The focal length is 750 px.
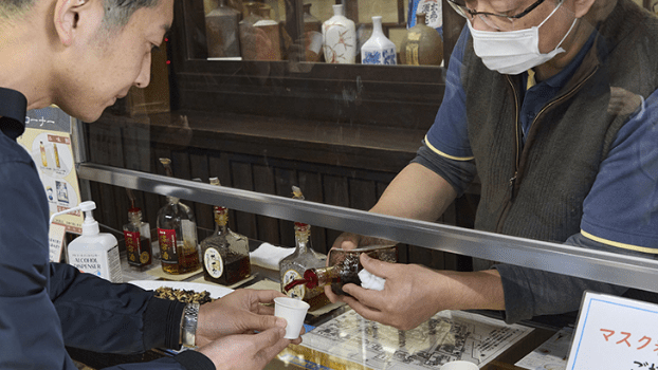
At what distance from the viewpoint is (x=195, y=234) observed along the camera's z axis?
2.00 meters

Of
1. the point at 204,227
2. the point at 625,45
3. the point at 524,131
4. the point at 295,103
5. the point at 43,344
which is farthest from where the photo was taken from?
the point at 204,227

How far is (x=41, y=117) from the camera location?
2.19m

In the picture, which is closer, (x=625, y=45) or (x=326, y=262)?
(x=625, y=45)

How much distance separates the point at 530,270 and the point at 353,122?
1.54ft

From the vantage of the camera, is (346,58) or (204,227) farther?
(204,227)

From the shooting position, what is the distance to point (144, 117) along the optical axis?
1.99m

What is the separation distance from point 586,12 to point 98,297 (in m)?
0.98

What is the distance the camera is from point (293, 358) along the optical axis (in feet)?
4.80

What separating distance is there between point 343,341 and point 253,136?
1.72ft

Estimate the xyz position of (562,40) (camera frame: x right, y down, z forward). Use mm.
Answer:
(363, -225, 1175)

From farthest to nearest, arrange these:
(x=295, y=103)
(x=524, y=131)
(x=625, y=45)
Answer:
(x=295, y=103) → (x=524, y=131) → (x=625, y=45)

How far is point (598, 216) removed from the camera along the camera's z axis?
3.95 ft

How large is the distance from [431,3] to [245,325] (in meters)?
0.69

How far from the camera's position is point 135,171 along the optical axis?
2024mm

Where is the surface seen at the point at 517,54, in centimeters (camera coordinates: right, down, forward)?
(31, -21, 123)

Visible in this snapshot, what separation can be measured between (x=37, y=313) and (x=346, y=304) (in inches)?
34.1

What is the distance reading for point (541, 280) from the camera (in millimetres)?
1293

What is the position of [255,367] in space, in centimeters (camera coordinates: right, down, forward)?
(-12, 30, 123)

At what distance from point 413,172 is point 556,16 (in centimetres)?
42

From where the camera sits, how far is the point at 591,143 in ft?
3.98

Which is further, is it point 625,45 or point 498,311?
point 498,311

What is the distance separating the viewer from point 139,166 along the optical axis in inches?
79.8
